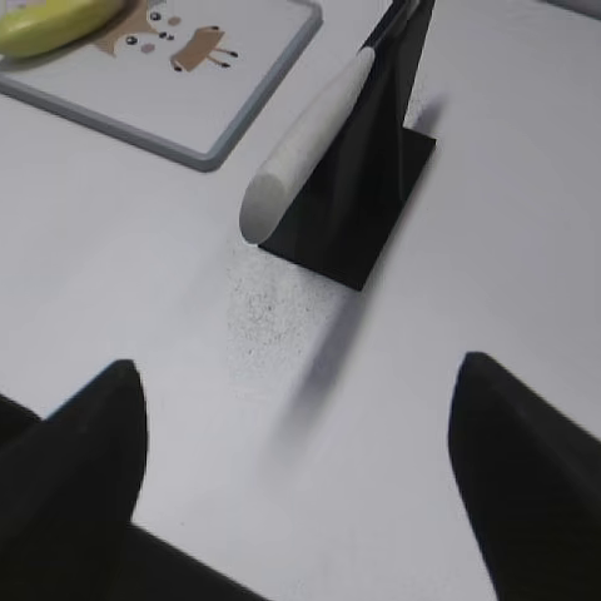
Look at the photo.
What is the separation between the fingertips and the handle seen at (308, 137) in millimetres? 176 mm
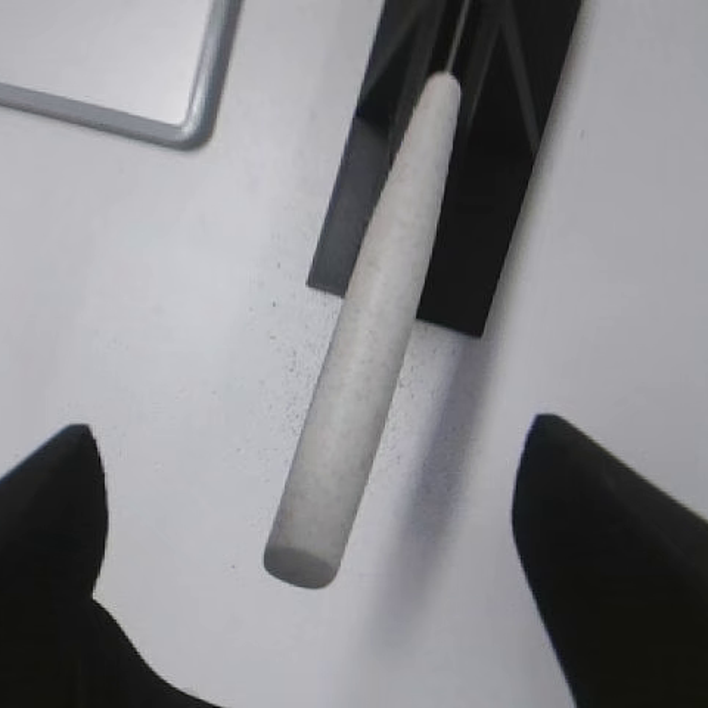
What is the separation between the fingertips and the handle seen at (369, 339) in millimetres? 56 mm
